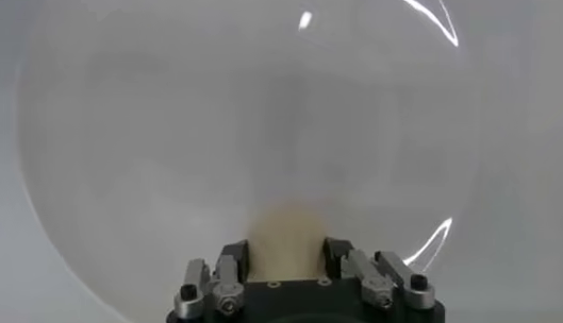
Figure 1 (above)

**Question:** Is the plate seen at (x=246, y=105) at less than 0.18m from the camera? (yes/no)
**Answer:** No.

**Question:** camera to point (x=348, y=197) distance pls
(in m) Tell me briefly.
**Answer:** Close to 0.265m.

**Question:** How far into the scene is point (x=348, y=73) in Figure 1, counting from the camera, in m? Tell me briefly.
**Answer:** About 0.267m from the camera.

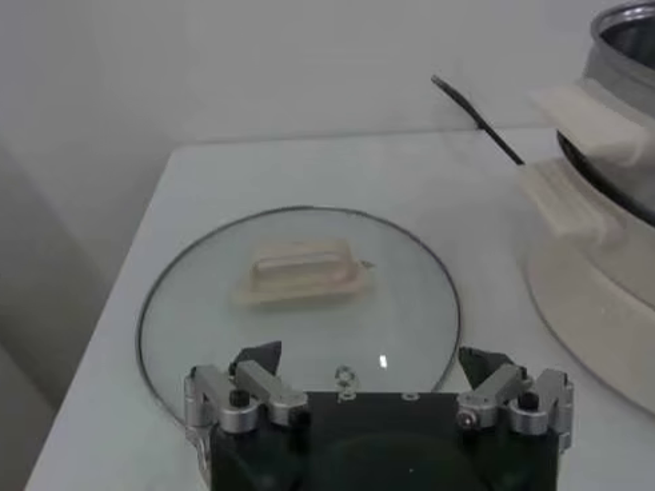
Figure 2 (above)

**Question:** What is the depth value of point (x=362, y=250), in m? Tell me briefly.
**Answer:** It's about 0.437m away.

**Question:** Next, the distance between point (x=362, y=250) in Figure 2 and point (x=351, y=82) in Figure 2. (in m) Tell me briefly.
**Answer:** approx 0.264m

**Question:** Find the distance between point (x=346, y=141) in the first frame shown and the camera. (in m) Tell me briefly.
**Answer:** Looks like 0.266m.

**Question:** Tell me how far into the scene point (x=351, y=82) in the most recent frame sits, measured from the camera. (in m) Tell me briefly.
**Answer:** Looks like 0.582m.

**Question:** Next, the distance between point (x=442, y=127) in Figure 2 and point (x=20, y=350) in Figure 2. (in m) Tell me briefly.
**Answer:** 0.867m

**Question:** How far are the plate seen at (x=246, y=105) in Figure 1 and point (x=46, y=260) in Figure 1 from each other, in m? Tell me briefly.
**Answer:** Roughly 0.170m.

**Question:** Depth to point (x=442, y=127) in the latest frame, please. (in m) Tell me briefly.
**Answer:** 0.631m.

